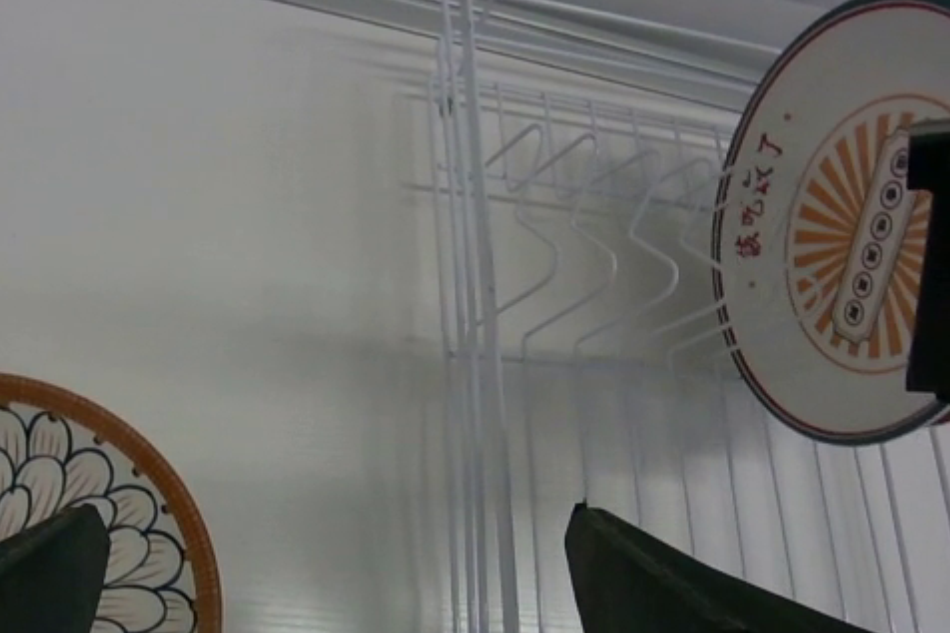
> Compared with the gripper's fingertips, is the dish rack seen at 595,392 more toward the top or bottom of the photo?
top
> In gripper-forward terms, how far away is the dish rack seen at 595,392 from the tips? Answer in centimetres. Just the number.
21.7
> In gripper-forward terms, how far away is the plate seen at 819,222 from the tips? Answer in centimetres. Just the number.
24.5
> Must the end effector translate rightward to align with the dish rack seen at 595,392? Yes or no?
yes
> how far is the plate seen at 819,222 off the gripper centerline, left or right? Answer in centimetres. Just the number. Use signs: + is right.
23.6
